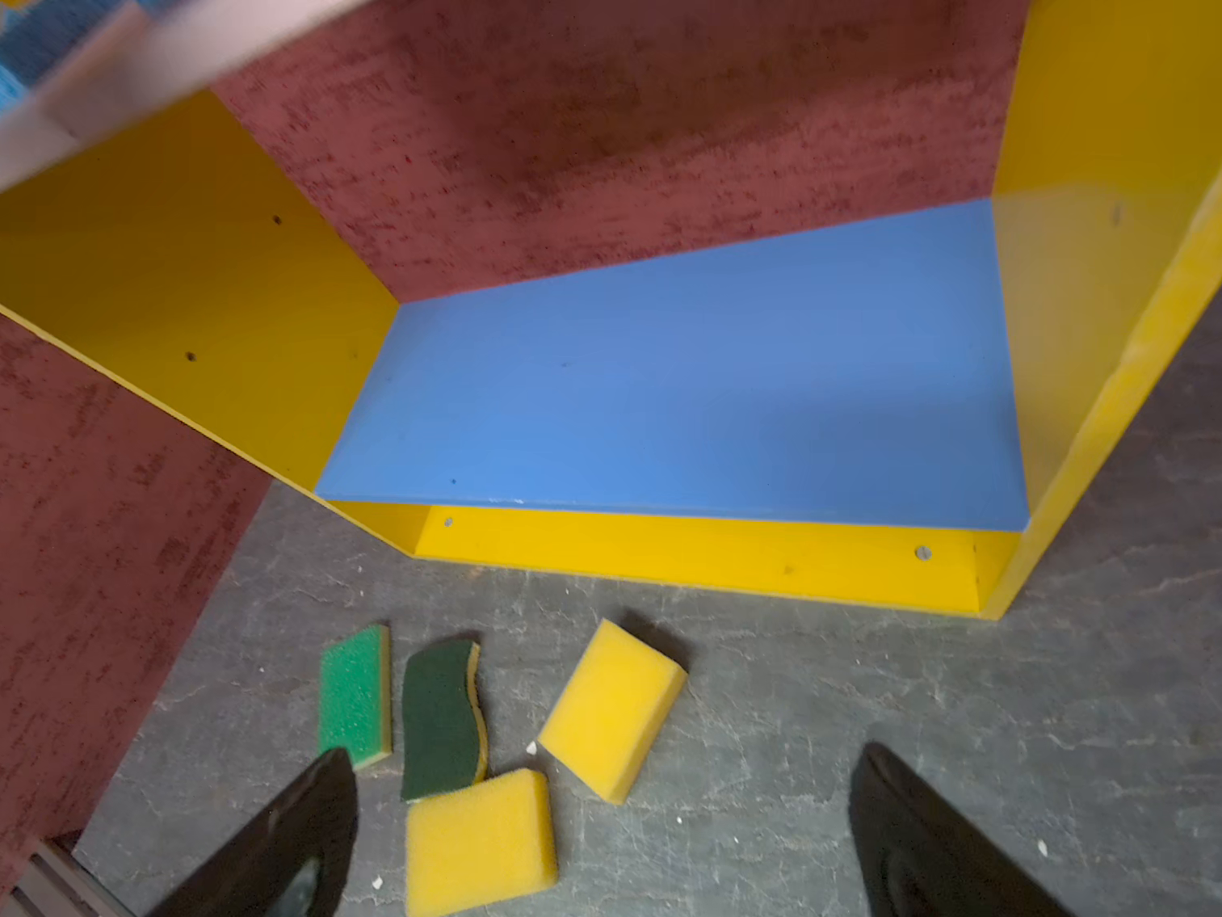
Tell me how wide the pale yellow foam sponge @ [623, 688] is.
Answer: Approx. 7.3 cm
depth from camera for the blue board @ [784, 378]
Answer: Approx. 32.7 cm
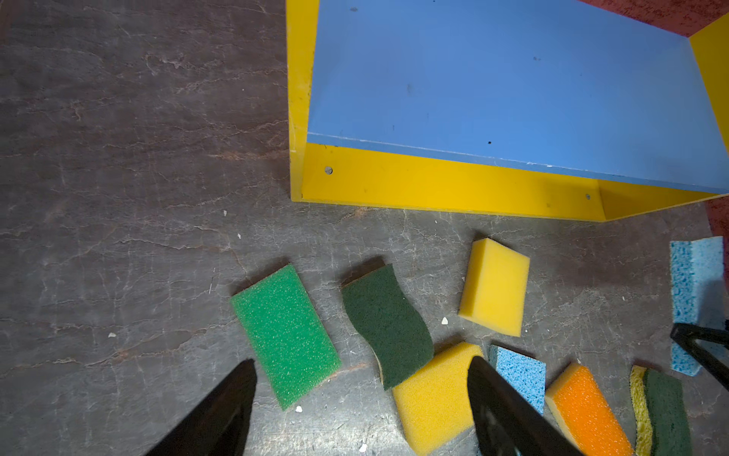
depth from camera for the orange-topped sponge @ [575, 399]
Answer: Approx. 32.7 cm
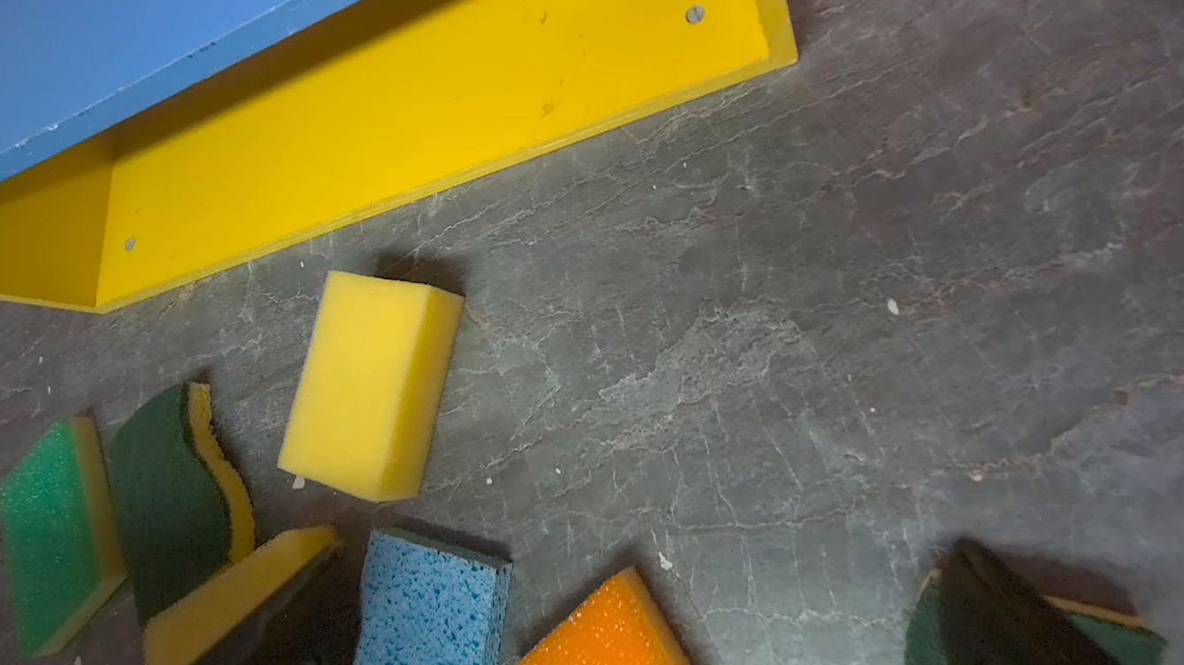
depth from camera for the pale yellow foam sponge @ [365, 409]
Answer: Approx. 29.5 cm
